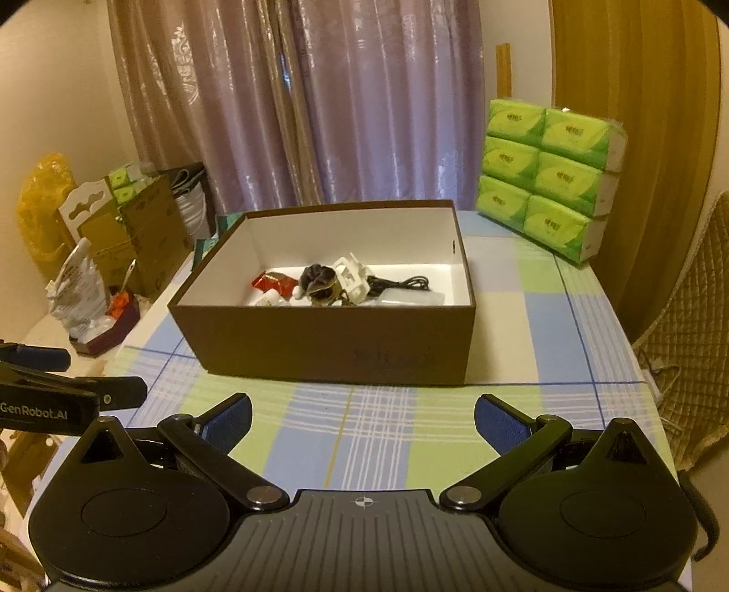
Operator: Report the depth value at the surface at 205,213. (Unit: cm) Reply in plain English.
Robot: About 149.9 centimetres from the camera.
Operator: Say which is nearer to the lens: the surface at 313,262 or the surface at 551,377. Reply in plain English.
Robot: Going with the surface at 551,377.
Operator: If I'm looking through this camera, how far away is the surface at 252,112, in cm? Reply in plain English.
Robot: The camera is 126.5 centimetres from the surface at 252,112.
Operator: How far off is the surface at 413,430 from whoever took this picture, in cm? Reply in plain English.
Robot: That's 33.7 centimetres.
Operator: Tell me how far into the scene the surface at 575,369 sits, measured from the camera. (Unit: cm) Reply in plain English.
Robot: Close to 36.2 centimetres.
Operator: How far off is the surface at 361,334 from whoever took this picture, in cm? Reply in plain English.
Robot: It's roughly 33.0 centimetres from the lens.
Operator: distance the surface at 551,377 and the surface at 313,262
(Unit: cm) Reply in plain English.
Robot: The distance is about 40.7 centimetres.
